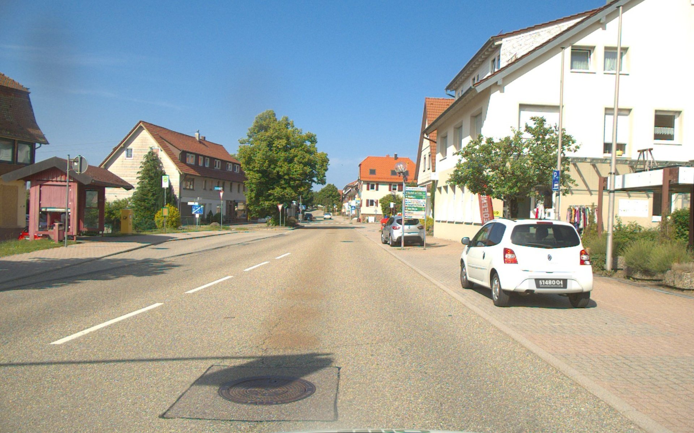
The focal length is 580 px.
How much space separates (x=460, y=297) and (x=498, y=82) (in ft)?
52.0

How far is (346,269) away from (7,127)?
33000 millimetres

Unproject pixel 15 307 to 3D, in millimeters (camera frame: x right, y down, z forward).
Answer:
(-5718, 1525, 9893)

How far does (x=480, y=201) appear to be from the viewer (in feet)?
76.1

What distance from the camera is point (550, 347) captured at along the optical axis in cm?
685

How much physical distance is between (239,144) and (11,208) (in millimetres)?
27259

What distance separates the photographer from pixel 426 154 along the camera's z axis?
49528mm

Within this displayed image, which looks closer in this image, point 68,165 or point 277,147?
point 68,165

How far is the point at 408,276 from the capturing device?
15.2 meters

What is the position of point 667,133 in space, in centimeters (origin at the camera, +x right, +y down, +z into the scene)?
(1392, -337, 2579)

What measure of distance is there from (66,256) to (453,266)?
12.7m

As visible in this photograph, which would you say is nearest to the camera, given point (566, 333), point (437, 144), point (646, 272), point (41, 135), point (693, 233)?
point (566, 333)

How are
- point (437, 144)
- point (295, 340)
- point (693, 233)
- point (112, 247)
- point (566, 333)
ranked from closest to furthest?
point (295, 340) → point (566, 333) → point (693, 233) → point (112, 247) → point (437, 144)

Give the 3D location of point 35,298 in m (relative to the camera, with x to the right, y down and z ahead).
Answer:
(-5.94, 1.54, 10.92)

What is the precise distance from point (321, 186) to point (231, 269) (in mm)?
48300

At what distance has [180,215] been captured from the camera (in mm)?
58684

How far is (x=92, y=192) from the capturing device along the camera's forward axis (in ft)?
92.3

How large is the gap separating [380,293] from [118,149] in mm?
60644

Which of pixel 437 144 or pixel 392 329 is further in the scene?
pixel 437 144

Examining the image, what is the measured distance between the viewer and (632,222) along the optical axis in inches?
995

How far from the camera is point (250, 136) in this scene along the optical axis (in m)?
66.5

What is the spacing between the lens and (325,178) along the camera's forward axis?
217 feet

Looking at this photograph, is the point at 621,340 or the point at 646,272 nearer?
the point at 621,340
